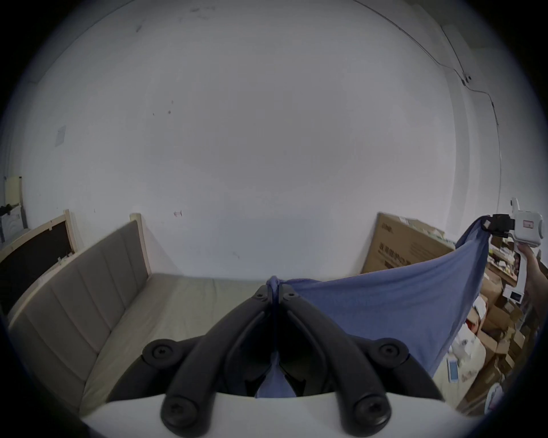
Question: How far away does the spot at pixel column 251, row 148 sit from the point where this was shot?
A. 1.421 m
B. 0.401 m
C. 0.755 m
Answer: C. 0.755 m

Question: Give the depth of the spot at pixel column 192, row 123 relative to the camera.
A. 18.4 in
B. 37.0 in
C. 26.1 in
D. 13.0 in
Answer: C. 26.1 in

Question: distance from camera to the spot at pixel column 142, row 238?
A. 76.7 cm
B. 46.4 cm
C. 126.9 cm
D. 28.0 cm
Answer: A. 76.7 cm

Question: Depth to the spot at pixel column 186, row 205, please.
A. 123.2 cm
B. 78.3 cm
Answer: B. 78.3 cm

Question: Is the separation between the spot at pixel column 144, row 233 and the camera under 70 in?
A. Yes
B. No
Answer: A. Yes

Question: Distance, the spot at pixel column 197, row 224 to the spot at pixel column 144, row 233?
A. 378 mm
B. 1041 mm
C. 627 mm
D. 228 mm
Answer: A. 378 mm

